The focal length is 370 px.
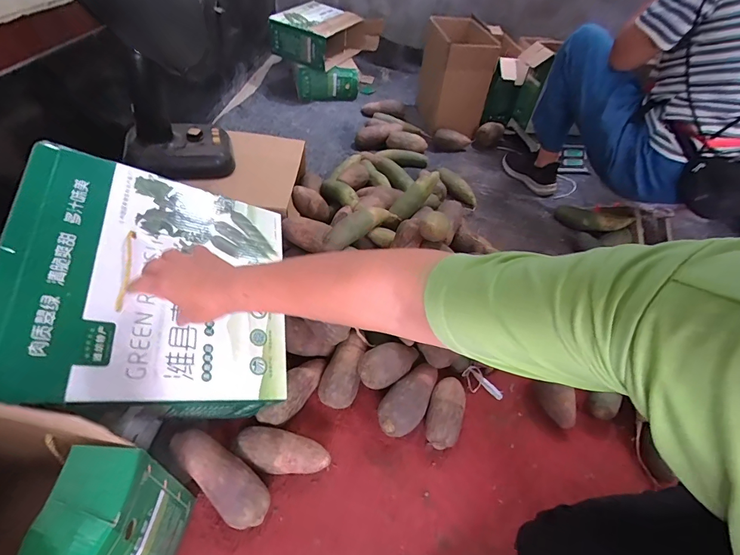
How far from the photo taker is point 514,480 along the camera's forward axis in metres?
0.673

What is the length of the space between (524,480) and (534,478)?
0.060 ft

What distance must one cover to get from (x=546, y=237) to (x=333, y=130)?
907 mm

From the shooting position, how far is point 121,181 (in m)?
0.557

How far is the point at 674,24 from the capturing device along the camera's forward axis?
0.861 meters

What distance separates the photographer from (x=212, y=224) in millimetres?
627

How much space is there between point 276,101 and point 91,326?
4.821 feet

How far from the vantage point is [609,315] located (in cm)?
19.1

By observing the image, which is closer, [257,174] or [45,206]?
[45,206]

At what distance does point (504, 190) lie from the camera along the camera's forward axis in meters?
1.296

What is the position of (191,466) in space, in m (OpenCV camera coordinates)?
(-0.268, 0.284, 0.562)

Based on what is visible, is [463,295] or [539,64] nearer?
[463,295]

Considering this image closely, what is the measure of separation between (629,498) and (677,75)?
958 mm

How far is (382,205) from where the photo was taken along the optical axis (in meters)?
0.993

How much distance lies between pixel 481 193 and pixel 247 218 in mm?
863

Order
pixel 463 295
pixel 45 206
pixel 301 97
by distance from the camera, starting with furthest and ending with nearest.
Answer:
pixel 301 97
pixel 45 206
pixel 463 295

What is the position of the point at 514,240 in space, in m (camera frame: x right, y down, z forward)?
(0.437, -0.113, 1.131)

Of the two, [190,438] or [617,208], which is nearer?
[190,438]

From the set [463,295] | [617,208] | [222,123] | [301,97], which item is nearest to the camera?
[463,295]

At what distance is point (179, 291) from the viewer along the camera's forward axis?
0.398 meters

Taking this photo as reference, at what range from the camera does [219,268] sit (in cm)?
41.8

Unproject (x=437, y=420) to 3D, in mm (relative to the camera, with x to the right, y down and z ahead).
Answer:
(122, 260, 682)

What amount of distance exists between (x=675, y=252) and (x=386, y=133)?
135.0 centimetres
